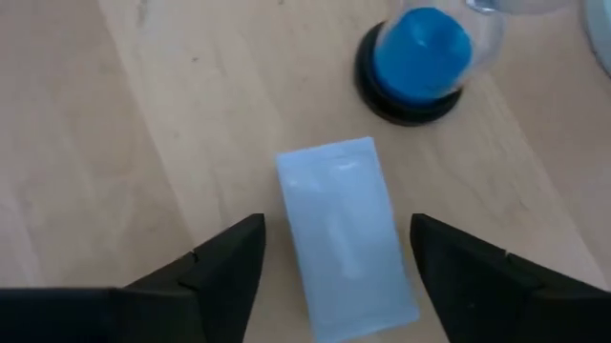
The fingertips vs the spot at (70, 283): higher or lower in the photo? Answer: higher
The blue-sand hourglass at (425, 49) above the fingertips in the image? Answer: yes
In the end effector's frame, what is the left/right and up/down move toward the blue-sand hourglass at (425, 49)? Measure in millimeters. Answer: 28 to the right and 58 up
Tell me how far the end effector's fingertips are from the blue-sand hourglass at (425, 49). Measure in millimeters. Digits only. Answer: 66
